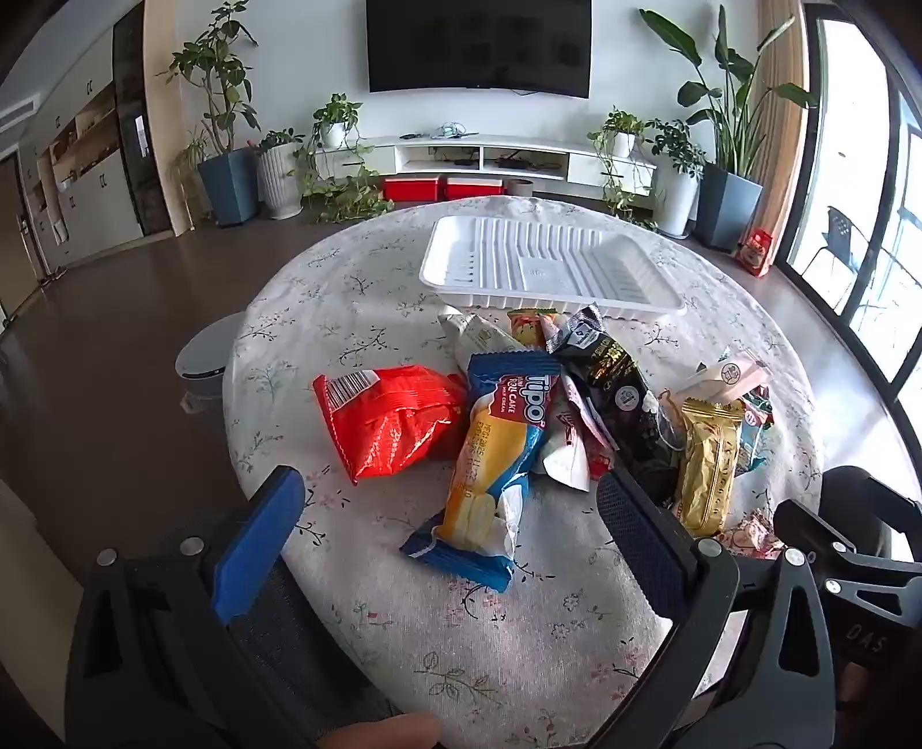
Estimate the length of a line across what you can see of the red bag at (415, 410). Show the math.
Real size ≈ 7.2 cm
Edges: (329, 431), (467, 399)
Apparent size = √((467 - 329)² + (431 - 399)²) = 142 px
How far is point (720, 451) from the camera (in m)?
0.152
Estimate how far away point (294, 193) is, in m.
1.907
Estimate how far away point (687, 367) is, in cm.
28.7
